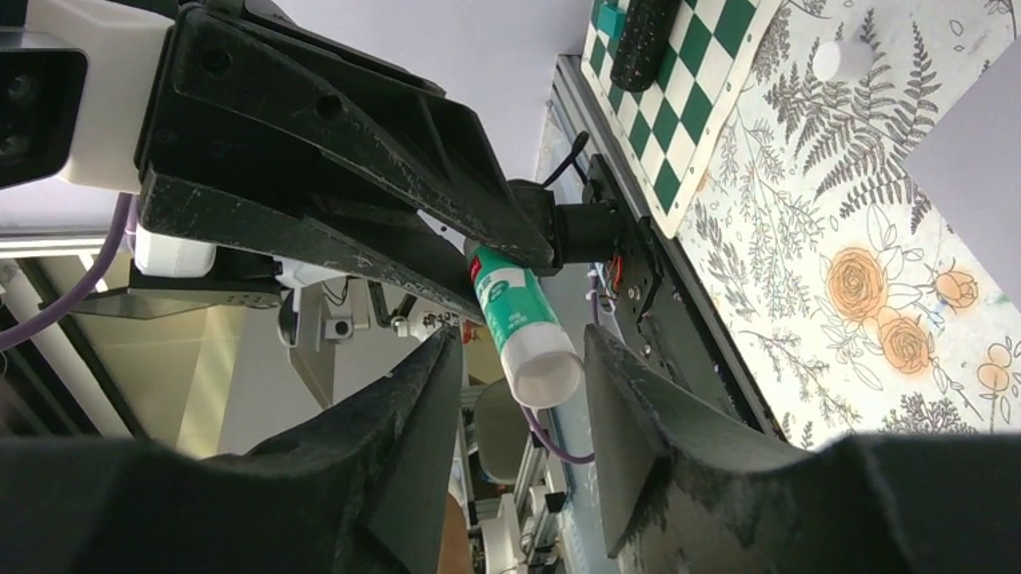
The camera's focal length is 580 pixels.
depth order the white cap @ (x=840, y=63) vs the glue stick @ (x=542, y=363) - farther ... The white cap
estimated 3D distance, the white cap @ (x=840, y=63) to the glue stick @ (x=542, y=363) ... 24.1 cm
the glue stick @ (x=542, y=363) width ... 1.7 cm
